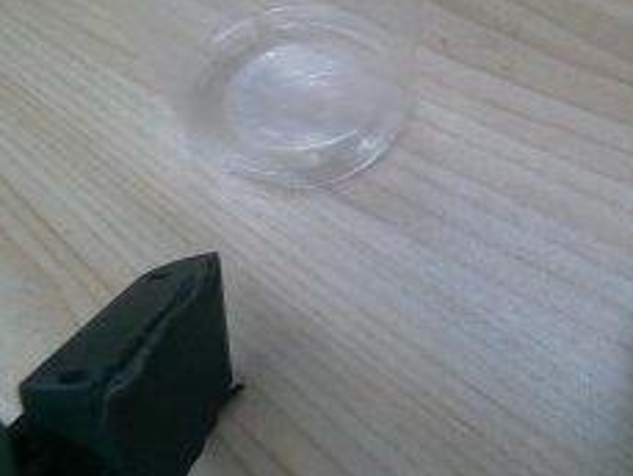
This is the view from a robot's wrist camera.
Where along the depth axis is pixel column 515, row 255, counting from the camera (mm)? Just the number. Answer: 108
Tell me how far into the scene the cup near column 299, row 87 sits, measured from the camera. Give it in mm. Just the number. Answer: 129
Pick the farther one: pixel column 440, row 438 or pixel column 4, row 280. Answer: pixel column 4, row 280
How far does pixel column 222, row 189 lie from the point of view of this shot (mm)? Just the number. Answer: 124
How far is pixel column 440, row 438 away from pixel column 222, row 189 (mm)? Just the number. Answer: 64
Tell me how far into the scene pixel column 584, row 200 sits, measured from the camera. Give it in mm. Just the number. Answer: 112
